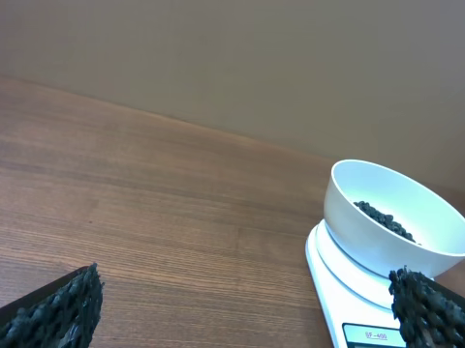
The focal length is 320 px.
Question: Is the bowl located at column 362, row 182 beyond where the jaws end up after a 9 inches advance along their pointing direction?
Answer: yes

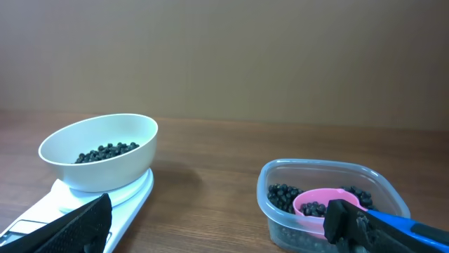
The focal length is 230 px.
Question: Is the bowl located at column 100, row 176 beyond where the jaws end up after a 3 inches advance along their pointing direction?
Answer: yes

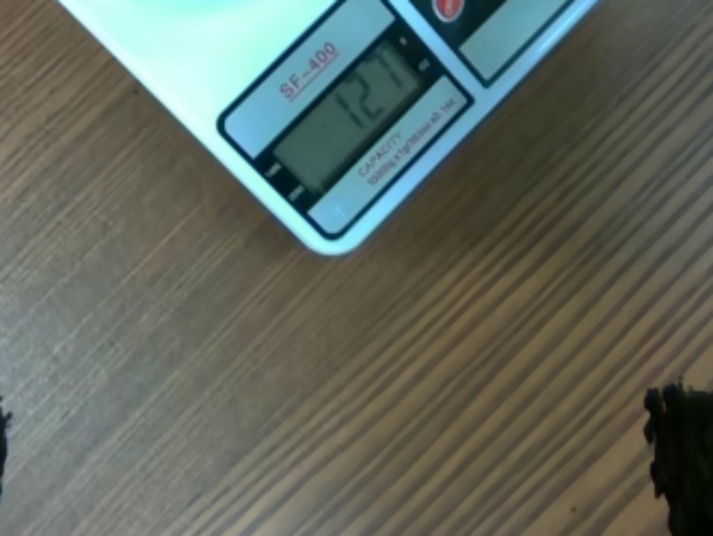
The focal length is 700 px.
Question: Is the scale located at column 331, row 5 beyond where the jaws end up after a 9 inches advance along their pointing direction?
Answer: no

